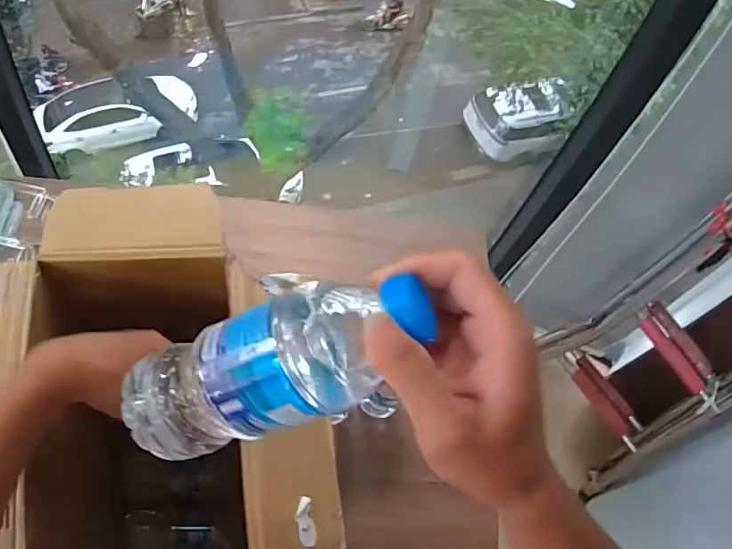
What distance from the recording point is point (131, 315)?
1.588 feet

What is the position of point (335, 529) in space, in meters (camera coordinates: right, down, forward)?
(-0.021, 0.189, 0.376)

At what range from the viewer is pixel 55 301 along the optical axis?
419 millimetres

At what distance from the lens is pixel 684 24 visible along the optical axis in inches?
28.82

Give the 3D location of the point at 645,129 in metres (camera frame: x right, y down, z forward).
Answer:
(0.517, -0.261, 0.891)

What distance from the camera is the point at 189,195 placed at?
17.65 inches

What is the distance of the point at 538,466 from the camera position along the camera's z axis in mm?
243

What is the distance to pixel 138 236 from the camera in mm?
425

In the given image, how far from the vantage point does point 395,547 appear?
674mm

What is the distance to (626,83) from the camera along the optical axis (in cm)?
90.9

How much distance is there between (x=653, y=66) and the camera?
32.74 inches

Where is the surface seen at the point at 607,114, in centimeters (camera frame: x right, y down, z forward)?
(47.7, -30.8, 97.0)
